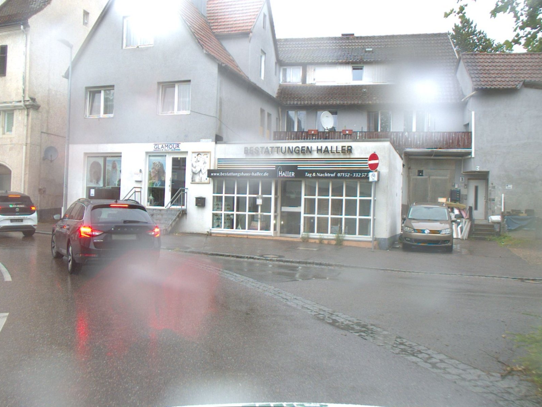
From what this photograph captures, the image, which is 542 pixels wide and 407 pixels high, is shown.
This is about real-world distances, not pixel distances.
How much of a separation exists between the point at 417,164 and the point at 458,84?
4.78 meters

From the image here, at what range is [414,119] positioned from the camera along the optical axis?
30.6 m

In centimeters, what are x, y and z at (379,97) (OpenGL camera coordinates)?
(605, 561, -3061)

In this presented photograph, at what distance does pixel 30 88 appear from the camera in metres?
26.2

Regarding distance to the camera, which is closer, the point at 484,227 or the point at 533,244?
the point at 533,244

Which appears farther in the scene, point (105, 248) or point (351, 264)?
point (351, 264)

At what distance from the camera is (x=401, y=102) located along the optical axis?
30.0 meters

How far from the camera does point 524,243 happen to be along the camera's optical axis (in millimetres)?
23555

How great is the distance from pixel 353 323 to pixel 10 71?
25148 millimetres

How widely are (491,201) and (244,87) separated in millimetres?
13933

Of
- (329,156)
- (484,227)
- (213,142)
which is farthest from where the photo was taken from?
(484,227)

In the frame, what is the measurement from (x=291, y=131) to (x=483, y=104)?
10.1 metres

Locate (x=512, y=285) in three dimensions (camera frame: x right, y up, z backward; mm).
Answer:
(5630, -1814, -12912)

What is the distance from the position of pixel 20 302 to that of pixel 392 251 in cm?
1350

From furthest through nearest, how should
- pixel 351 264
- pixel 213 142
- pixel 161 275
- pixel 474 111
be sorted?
pixel 474 111, pixel 213 142, pixel 351 264, pixel 161 275

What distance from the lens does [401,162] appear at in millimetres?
25353

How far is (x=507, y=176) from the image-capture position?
93.2ft

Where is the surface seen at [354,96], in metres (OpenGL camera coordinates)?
(4.69, 5.74, -30.96)

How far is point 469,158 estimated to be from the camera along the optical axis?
97.4 ft

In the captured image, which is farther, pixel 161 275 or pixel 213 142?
pixel 213 142

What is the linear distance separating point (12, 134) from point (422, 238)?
66.7ft

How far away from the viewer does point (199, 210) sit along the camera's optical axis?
22830 mm

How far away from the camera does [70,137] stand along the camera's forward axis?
2533 cm
